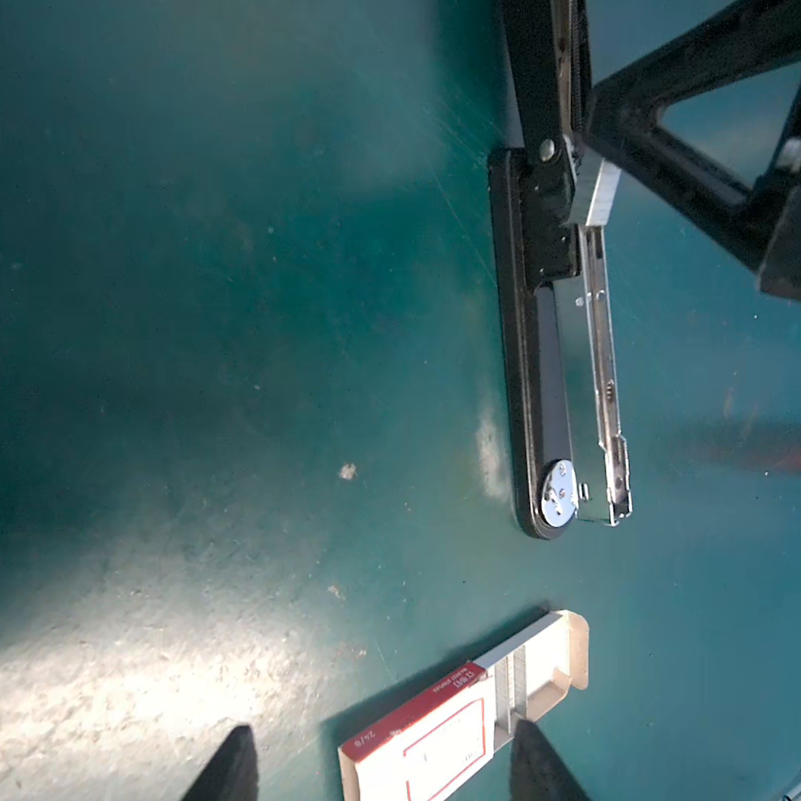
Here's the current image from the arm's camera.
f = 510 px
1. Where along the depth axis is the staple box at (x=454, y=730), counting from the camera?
19.9 cm
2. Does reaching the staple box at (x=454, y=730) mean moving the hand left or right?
Right
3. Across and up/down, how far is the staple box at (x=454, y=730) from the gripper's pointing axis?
Right: 2.9 cm; down: 9.7 cm
